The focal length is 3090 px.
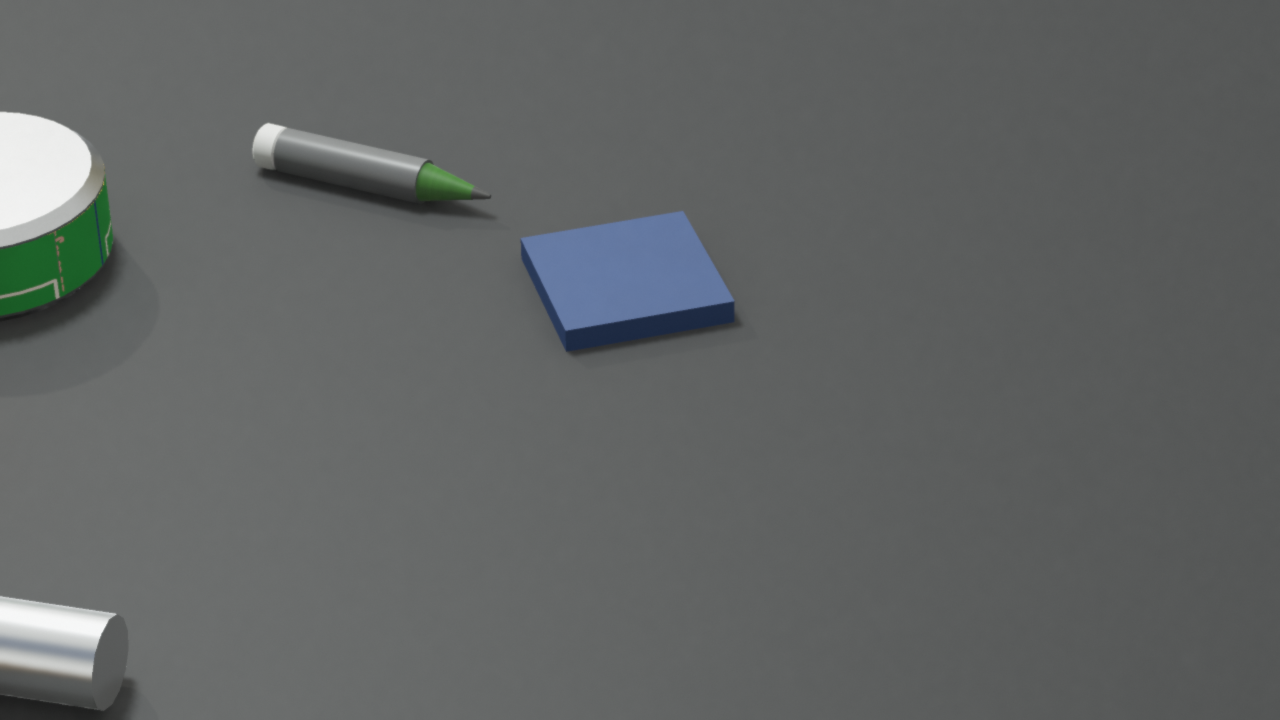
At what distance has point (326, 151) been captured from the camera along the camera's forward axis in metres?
1.075

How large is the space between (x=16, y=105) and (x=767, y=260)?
0.291 m

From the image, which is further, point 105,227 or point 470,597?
point 105,227

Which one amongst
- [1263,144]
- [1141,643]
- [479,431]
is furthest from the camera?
[1263,144]

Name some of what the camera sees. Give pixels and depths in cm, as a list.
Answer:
- marker (358, 166): 107.0 cm

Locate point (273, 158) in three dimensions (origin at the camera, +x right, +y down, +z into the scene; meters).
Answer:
(-0.128, -0.071, 1.083)

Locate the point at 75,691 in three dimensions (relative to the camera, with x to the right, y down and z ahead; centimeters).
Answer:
(-15.5, 9.1, 84.7)

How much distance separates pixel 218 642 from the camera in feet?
2.899

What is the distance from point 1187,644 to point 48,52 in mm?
512

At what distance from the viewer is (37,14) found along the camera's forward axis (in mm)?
1187

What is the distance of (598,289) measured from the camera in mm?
1014

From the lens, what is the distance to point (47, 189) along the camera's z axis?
1.018m

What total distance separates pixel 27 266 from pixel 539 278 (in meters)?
0.167

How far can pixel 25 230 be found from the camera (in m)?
1.001

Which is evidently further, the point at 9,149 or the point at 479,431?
the point at 9,149

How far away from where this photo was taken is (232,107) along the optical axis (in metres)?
1.128

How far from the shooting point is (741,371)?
0.990 meters

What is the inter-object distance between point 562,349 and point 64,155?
183mm
